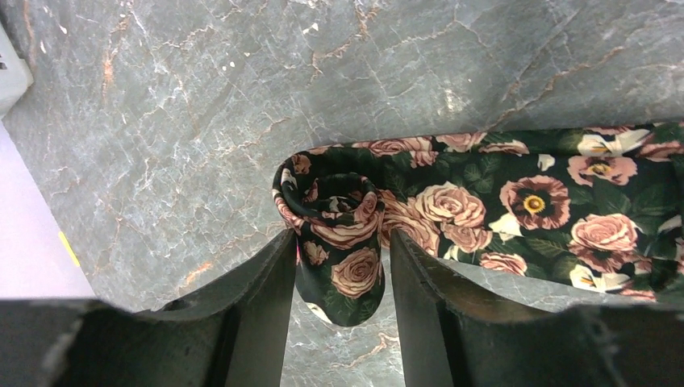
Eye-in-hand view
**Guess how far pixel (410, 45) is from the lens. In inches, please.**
6 in

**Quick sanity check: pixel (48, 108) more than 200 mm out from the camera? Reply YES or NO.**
YES

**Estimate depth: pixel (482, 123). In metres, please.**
0.14 m

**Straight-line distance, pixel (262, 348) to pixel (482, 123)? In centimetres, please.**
12 cm

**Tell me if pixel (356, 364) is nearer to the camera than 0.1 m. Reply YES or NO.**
NO

